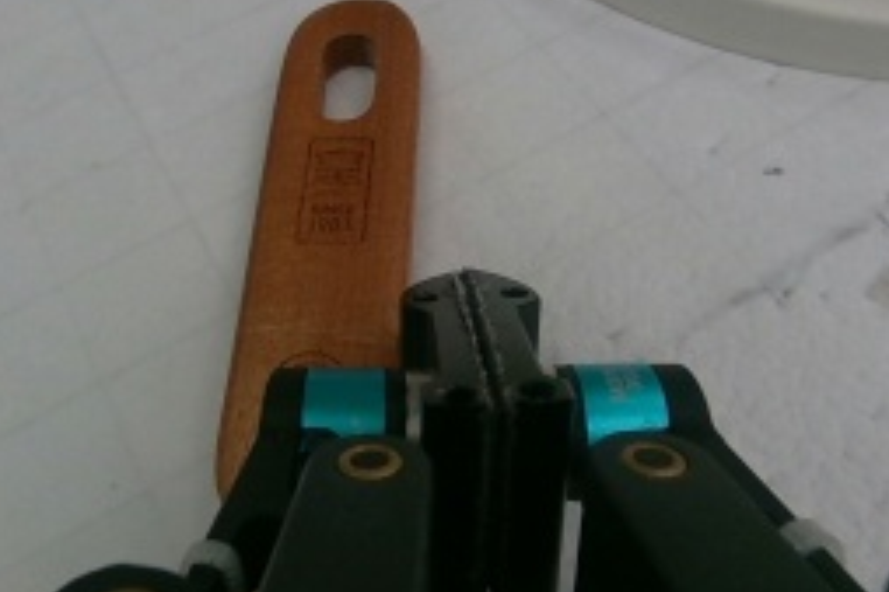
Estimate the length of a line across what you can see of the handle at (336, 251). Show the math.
Real size ≈ 2.4 cm
Edge pixels: (255, 238), (406, 264)
Size in the image = √((406 - 255)² + (264 - 238)²) = 153 px
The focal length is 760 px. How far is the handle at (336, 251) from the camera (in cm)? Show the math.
Distance = focal length · real size / size in the image = 760 · 2.4 / 153 = 11.9 cm
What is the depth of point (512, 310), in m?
0.088
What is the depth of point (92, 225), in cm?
12.6
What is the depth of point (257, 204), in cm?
12.3
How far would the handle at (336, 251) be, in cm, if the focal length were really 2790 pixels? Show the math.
Distance = focal length · real size / size in the image = 2790 · 2.4 / 153 = 43.8 cm
